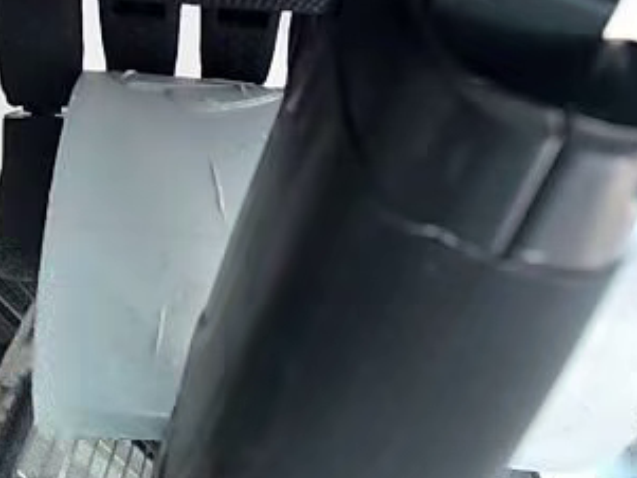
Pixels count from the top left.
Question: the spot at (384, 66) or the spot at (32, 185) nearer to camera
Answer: The spot at (384, 66)

